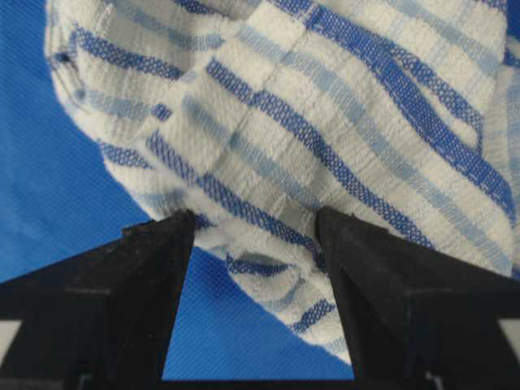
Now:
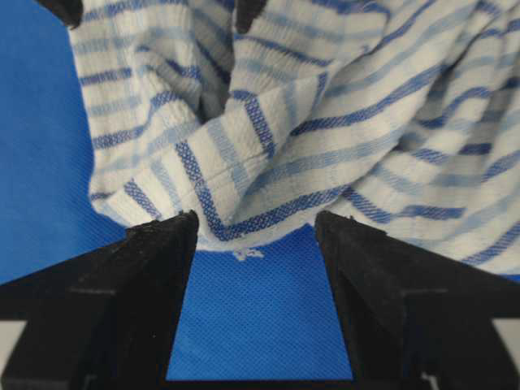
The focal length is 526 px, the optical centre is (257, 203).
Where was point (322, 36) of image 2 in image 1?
out of view
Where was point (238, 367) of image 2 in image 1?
[67, 251]
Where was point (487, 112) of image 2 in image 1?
out of view
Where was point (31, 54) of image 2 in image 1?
out of view
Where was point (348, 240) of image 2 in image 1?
on the gripper
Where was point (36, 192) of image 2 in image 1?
out of view
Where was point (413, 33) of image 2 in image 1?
out of view
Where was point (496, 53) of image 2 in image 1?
out of view
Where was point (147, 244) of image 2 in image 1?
on the gripper
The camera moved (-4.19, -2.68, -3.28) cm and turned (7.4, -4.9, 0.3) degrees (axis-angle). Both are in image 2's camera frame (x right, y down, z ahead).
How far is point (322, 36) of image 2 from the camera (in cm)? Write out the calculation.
In image 1: out of view, so can't triangulate
Depth by eye ≈ 21.4 cm
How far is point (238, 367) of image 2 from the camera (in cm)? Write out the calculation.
In image 1: (67, 251)
Lens distortion: small
With the camera's turn undone = (67, 251) rotated by (-7.4, 4.9, -0.3) degrees = (114, 319)
Disparity in x = 114 - 238 = -124 px
Pixels from centre = 114 - 257 = -143 px
Depth = (focal length × move right - pixels from centre × move ahead) / disparity = (526 × (-4.19) - (-143) × (-3.28)) / (-124) = (-2203.94 - 469.04) / (-124) = -2672.98 / (-124) = 21.6 cm
